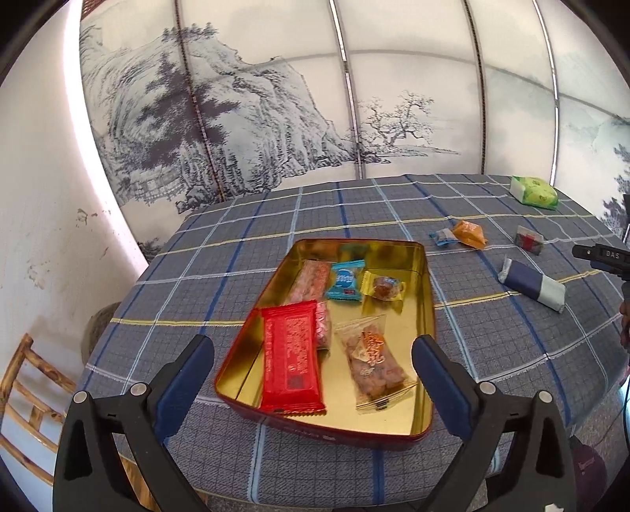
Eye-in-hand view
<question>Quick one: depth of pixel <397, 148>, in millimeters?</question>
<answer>Approximately 726 mm</answer>
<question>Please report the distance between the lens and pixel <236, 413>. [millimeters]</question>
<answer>Approximately 200 mm</answer>
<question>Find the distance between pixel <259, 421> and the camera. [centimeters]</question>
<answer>Approximately 18.1 cm</answer>
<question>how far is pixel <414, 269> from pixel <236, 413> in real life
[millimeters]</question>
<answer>Approximately 282 mm</answer>
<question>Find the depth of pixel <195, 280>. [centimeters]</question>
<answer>Approximately 39.4 cm</answer>
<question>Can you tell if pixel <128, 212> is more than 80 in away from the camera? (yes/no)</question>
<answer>No</answer>
